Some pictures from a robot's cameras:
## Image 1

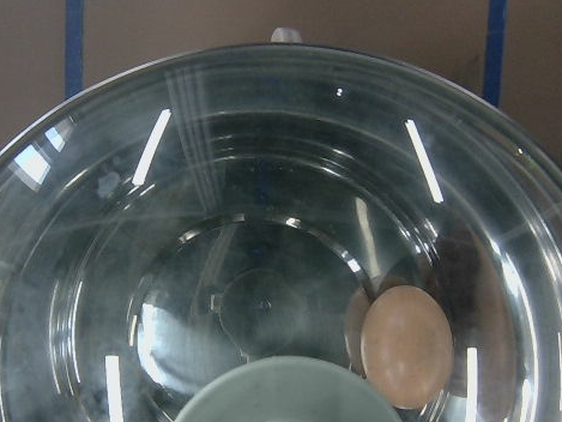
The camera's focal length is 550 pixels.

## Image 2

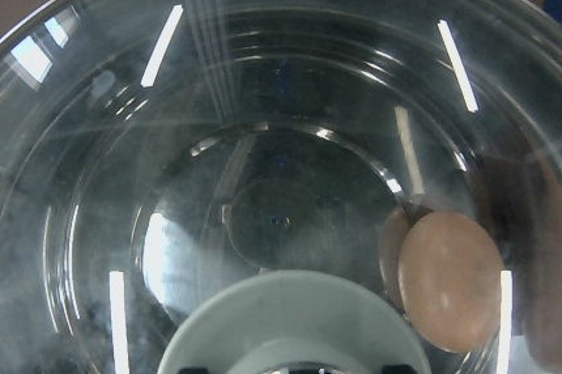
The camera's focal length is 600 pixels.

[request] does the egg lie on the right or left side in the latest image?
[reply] Right
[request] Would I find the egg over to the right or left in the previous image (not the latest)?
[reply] Right
